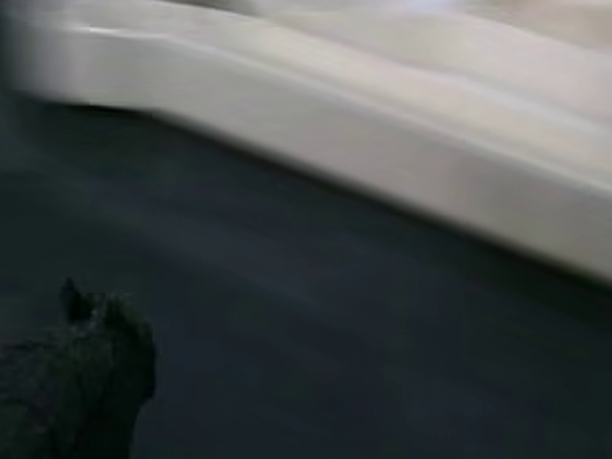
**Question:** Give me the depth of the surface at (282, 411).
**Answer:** It's about 191 mm away.

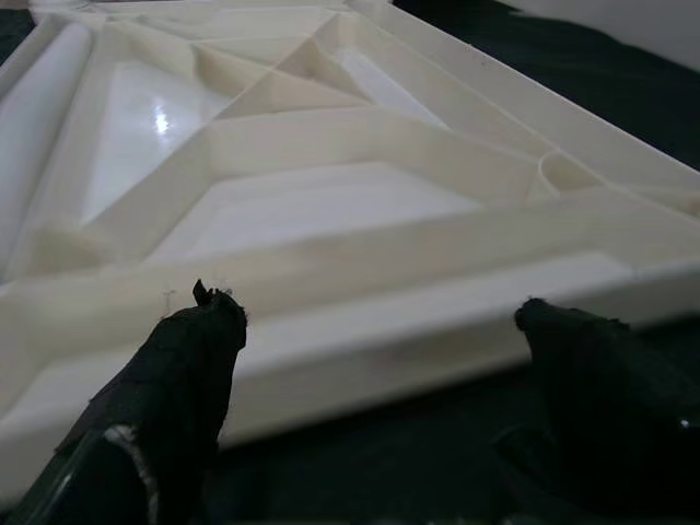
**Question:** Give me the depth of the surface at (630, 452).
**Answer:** It's about 65 mm away.

